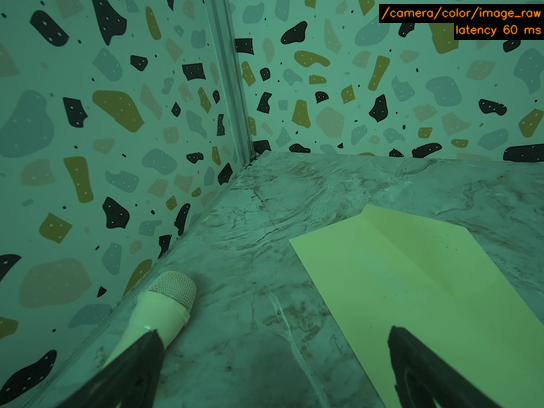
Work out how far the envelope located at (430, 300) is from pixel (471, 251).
0.057 m

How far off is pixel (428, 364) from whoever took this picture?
0.068 m

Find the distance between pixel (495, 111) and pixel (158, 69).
0.540 m

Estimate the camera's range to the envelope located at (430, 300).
0.212 m

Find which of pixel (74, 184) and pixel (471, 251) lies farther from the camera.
Pixel (74, 184)

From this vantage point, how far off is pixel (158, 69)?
0.355 m

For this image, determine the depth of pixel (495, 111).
0.377 m

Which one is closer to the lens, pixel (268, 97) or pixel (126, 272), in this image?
Pixel (126, 272)

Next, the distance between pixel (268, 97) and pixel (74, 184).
0.373 m

